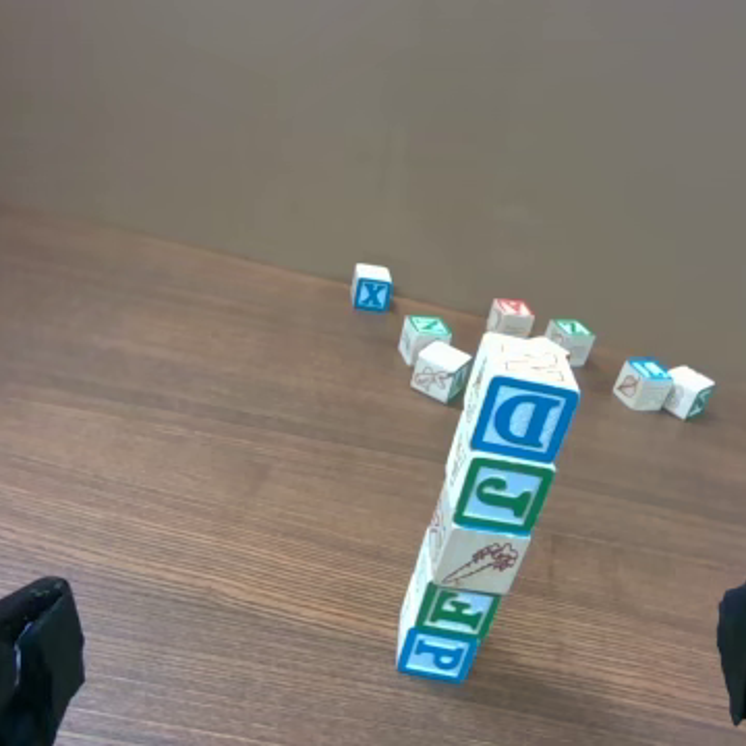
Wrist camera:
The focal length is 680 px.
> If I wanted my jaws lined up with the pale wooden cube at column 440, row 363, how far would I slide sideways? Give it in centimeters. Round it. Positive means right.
+2
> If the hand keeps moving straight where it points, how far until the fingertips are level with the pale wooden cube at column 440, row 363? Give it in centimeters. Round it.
36
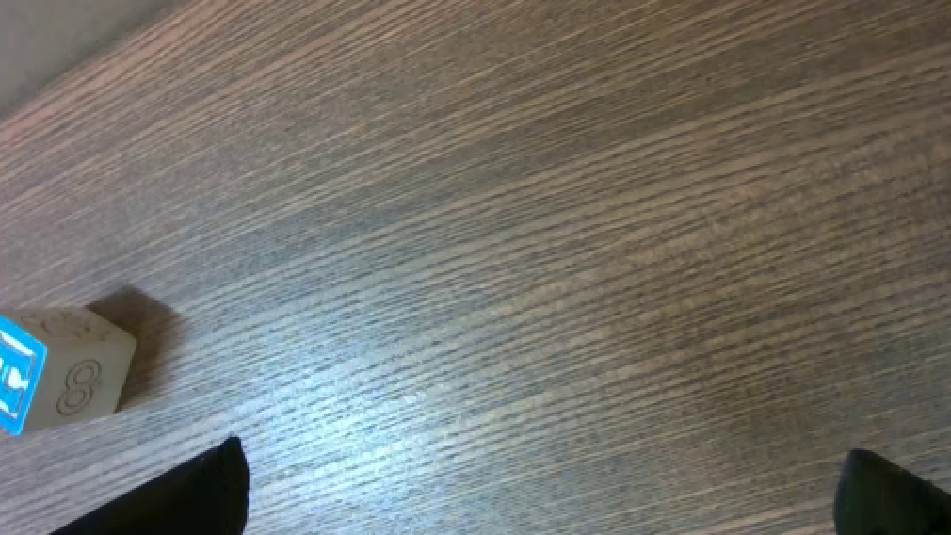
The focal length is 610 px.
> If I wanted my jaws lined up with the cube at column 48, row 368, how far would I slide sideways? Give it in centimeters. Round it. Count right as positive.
-15
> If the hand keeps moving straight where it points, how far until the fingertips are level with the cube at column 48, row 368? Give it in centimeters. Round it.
7
